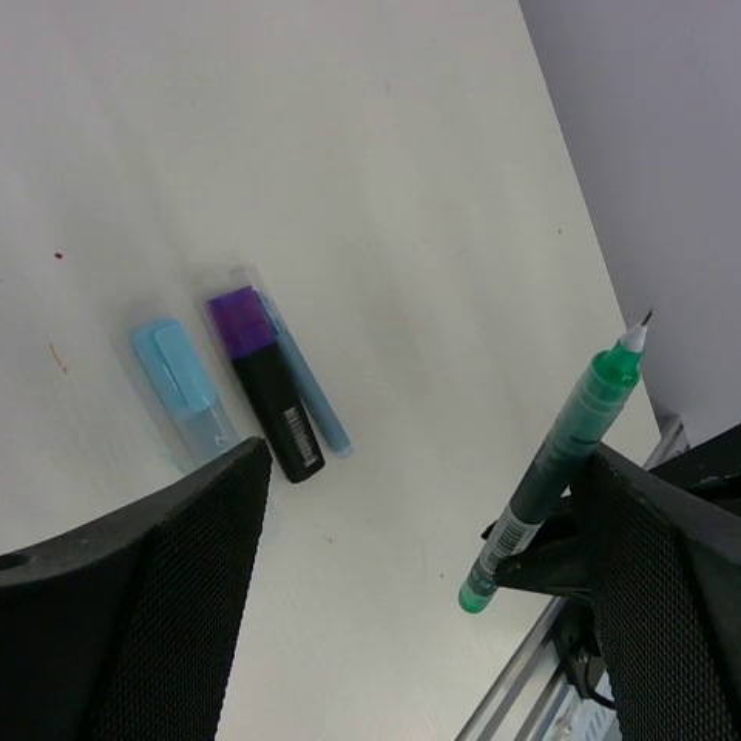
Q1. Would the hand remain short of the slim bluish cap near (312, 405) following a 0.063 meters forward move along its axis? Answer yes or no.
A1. yes

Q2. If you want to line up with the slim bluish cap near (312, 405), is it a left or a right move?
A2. For the slim bluish cap near (312, 405), it's left.

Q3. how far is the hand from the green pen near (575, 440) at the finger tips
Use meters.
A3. Estimated at 0.04 meters.

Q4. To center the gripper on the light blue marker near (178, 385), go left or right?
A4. It's left for the light blue marker near (178, 385).

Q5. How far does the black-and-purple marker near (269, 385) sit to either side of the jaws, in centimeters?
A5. 8 centimeters to the left to line up with the black-and-purple marker near (269, 385).

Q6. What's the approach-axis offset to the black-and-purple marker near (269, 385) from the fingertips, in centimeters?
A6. Roughly 11 centimeters ahead of the tips.

